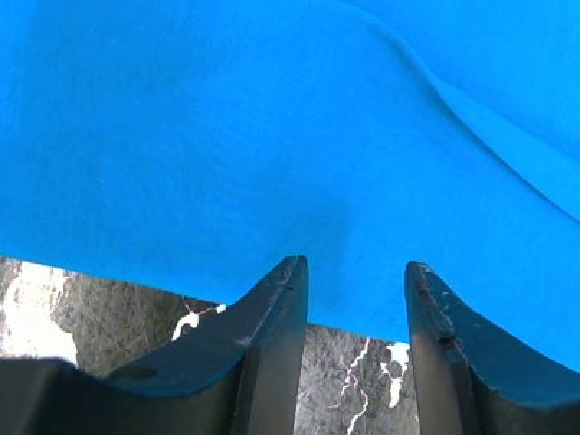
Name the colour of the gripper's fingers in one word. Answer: Black
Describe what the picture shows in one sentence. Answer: A black two-fingered gripper is open over a bright blue cloth with a fold in it, lying on a dark speckled surface with white veins.
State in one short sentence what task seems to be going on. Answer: The gripper seems to be handling a cloth, perhaps to fold or straighten it.
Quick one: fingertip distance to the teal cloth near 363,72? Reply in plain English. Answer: I estimate 89 mm.
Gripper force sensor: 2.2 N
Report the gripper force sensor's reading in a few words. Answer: 2.2 N
